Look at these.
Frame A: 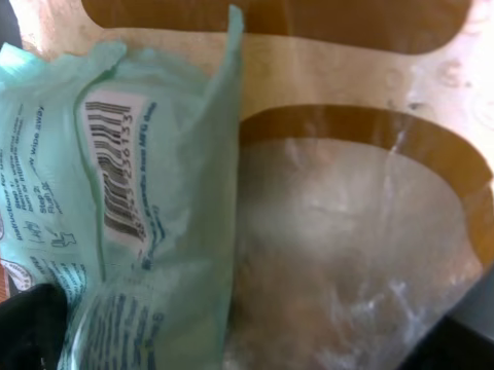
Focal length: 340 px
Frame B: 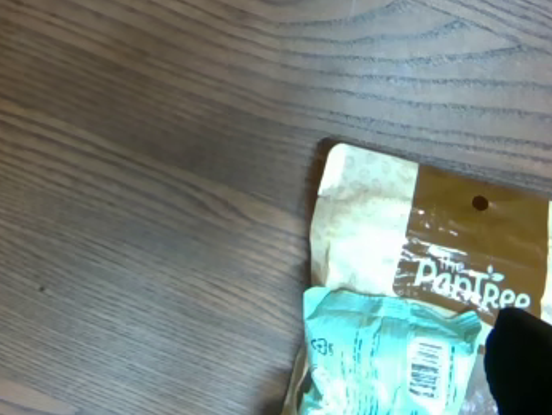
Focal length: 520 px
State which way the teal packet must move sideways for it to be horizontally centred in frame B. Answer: left
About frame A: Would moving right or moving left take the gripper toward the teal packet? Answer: left
